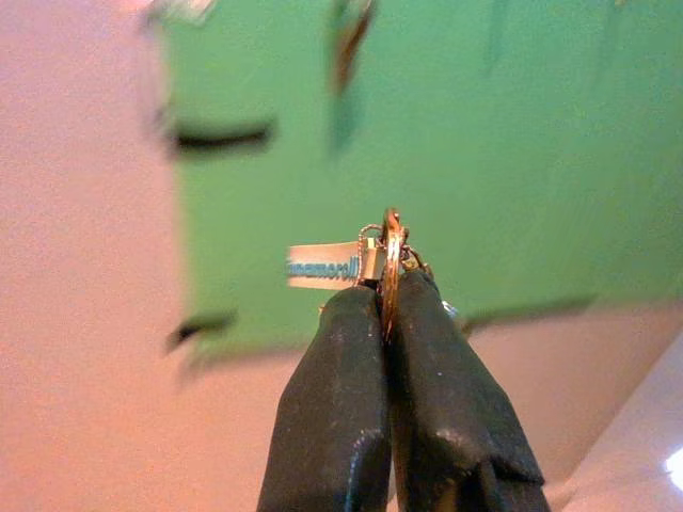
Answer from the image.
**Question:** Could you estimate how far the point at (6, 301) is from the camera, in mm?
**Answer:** The depth is 293mm.

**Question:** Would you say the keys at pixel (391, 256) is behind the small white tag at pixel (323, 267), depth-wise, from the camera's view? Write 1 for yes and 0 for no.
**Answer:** 0

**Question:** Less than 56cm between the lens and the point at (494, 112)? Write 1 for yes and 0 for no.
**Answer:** 1

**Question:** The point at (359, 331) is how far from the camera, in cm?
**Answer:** 7.3cm, roughly.

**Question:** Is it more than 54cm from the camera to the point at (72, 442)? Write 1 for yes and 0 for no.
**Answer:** 0

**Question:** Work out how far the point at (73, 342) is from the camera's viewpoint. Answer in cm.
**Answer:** It's roughly 32.7cm from the lens.

